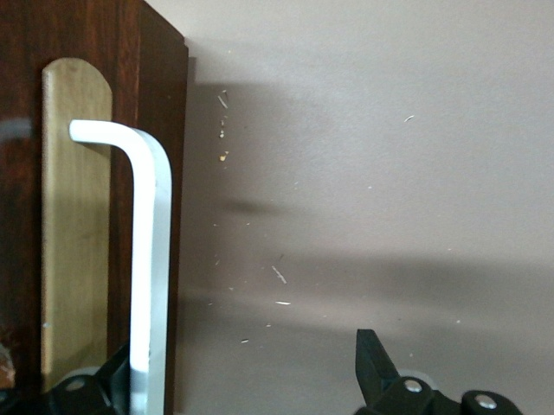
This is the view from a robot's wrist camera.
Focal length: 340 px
In the gripper's own frame, what's the up/down move from the current aim to the white handle?
8.6 centimeters up in the wrist view.
For the next grasp on the white handle, shift left or shift right?
Left for the white handle.
Let me know the depth of the white handle.
Its depth is about 11.7 centimeters.
